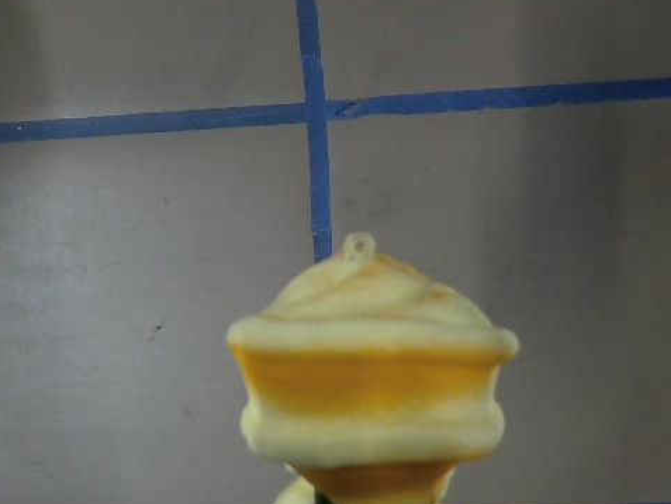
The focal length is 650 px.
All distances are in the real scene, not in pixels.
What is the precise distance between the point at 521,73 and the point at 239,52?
140mm

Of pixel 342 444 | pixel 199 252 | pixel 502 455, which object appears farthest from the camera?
pixel 502 455

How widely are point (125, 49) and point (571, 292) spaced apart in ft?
0.863

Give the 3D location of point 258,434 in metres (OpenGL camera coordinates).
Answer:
(-0.015, -0.036, -0.127)

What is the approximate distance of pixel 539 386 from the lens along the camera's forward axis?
1.207 feet

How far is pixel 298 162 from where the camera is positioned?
339mm

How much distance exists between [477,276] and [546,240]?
0.132 ft

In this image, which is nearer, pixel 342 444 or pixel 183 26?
pixel 342 444

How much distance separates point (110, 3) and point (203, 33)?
0.047m

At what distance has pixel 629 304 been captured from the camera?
1.175ft

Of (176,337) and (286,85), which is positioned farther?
(176,337)

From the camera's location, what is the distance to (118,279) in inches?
13.81

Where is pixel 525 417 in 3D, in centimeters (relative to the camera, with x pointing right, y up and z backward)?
(10.8, -9.4, -37.2)

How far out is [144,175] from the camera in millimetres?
339

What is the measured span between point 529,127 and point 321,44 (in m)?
0.113

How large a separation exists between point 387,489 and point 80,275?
26.9 cm

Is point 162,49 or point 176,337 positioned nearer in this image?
point 162,49

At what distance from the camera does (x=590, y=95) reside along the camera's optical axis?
0.334 m

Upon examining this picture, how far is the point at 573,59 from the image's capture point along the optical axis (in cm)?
33.0

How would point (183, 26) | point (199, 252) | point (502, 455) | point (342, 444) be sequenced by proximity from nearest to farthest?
point (342, 444)
point (183, 26)
point (199, 252)
point (502, 455)

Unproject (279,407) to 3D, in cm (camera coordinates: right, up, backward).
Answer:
(-1.1, -3.0, -12.6)

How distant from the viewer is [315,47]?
1.072 ft

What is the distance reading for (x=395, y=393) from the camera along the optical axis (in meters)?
0.126
